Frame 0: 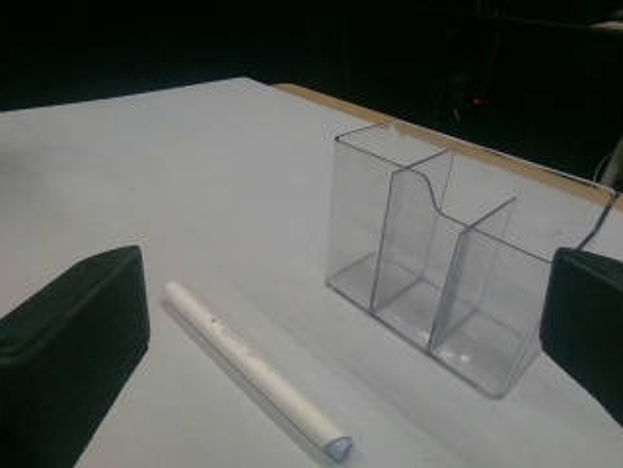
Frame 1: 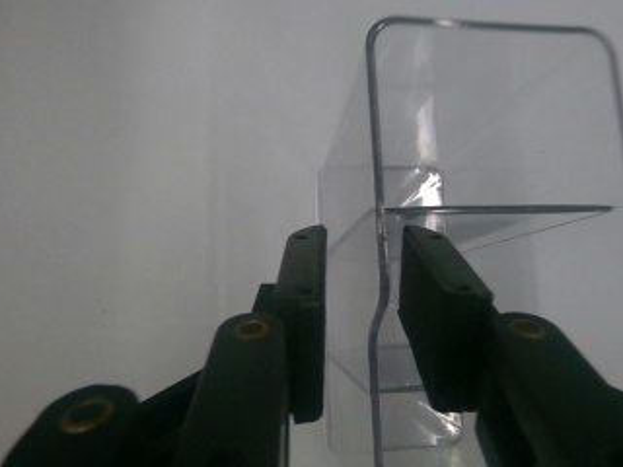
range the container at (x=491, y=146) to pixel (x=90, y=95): 18.7 cm
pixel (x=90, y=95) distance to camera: 18.5 cm
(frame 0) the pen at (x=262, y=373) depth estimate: 21.0 cm
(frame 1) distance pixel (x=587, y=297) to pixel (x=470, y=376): 16.4 cm
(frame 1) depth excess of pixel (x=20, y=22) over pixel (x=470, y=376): 11.3 cm
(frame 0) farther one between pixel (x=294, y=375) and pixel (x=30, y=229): pixel (x=30, y=229)
